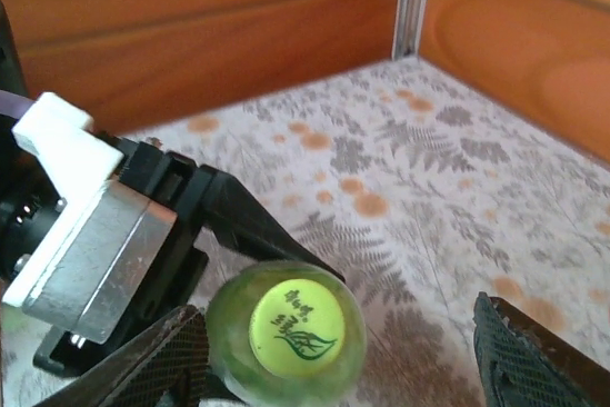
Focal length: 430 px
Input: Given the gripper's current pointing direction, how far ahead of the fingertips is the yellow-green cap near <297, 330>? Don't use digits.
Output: Twenty-five millimetres
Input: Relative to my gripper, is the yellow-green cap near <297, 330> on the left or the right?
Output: Left
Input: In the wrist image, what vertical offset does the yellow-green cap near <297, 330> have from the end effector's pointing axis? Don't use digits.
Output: Down by twenty-nine millimetres
